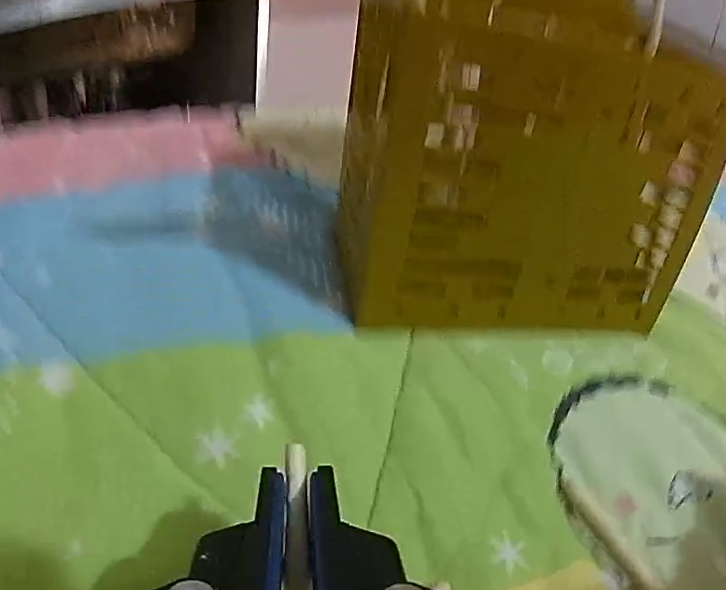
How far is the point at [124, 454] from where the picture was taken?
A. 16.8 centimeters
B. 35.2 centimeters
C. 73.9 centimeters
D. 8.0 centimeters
A.
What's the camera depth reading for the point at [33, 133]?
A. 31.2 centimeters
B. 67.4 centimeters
A.
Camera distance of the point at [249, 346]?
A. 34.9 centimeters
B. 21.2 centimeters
B.
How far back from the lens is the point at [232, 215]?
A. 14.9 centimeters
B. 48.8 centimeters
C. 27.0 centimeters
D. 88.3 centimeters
C.
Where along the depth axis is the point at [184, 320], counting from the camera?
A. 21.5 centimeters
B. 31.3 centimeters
A.
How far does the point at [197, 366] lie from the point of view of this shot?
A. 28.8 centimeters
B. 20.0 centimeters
B.
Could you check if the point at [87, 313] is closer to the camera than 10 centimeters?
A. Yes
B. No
B.
